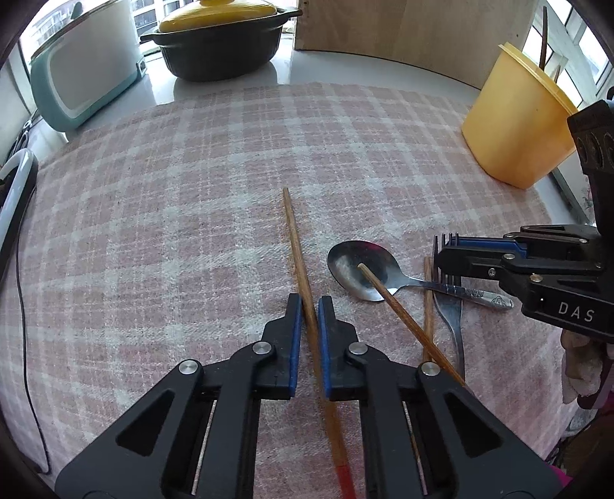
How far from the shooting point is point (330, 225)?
150 mm

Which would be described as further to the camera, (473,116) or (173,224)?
(473,116)

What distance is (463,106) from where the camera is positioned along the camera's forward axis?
10.66 inches

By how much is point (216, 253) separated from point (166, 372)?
77 mm

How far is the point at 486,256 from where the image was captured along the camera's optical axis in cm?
10.8

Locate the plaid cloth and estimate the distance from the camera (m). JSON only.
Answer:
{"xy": [192, 192], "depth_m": 0.147}

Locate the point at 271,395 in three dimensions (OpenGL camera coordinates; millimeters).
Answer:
(-12, -50, -67)

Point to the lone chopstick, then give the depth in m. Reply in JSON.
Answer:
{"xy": [294, 234], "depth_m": 0.142}

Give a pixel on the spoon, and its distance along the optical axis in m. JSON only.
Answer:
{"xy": [354, 271], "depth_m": 0.134}

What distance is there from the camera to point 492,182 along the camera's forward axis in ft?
0.658

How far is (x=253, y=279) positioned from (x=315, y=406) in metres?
0.079

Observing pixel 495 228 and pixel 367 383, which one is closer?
pixel 367 383

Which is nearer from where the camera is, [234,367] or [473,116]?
[234,367]

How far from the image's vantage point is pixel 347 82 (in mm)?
237

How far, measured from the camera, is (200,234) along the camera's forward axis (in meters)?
0.136

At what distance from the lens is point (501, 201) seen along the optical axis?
0.627ft

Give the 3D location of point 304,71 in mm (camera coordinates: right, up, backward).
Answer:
(-4, 214, -238)

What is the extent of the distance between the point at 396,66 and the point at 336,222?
1.148 ft

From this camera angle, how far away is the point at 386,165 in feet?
0.586

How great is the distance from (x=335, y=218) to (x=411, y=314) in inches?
3.07
